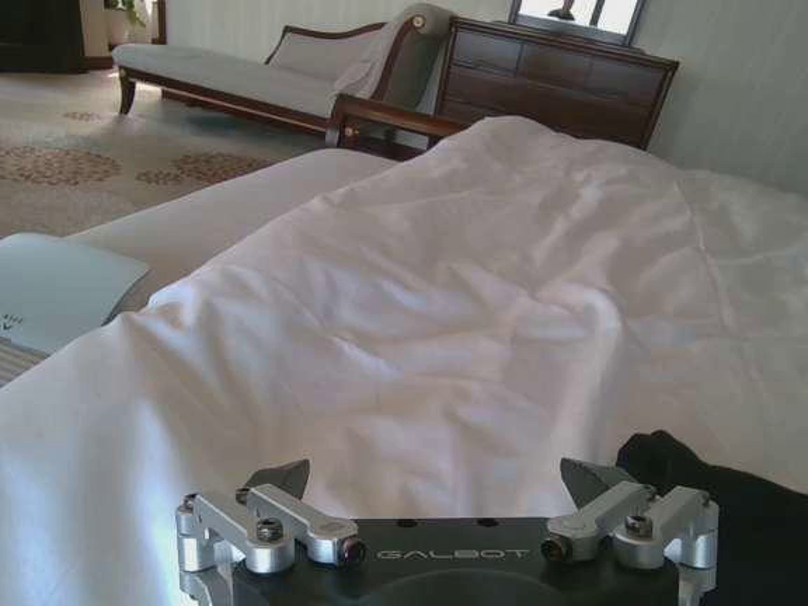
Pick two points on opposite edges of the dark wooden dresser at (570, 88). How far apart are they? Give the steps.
Physical size ≈ 110.9 cm
Edge pixels: (445, 65), (660, 106)
Size in the image = √((660 - 445)² + (106 - 65)²) = 219 px
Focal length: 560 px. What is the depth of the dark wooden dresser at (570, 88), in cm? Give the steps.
Depth = focal length × physical size / size in the image = 560 × 110.9 / 219 = 283.6 cm
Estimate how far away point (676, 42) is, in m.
2.971
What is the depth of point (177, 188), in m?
2.378
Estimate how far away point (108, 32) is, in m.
4.201
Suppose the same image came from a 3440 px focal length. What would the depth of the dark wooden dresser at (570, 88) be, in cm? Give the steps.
Depth = focal length × physical size / size in the image = 3440 × 110.9 / 219 = 1742.0 cm
